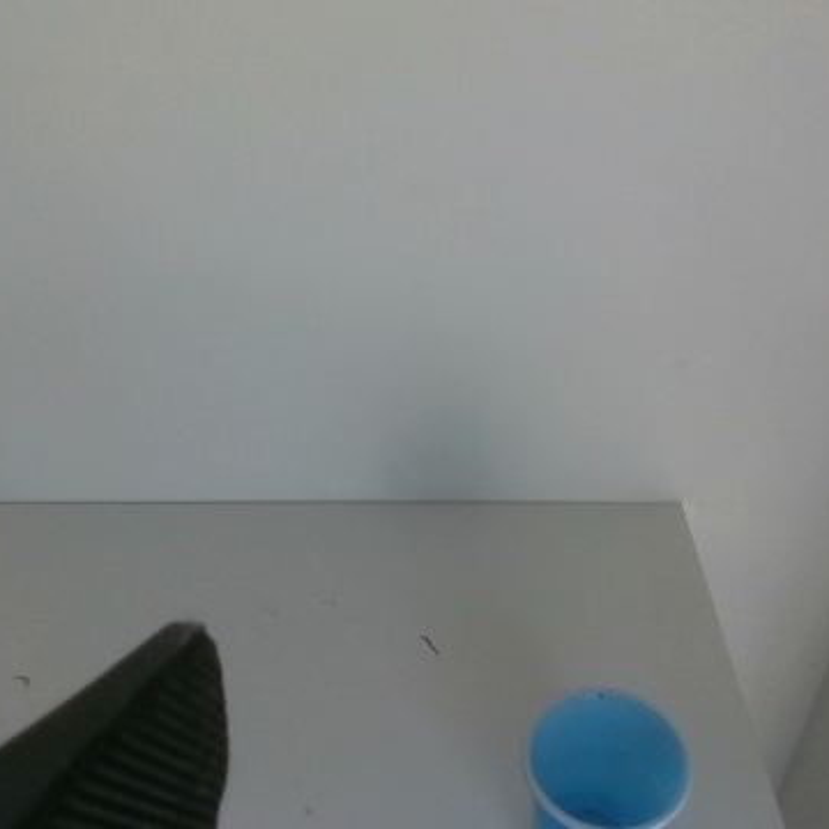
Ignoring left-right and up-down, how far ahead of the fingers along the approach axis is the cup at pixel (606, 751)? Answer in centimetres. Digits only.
29

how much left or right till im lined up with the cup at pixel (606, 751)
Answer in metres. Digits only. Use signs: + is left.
-0.05

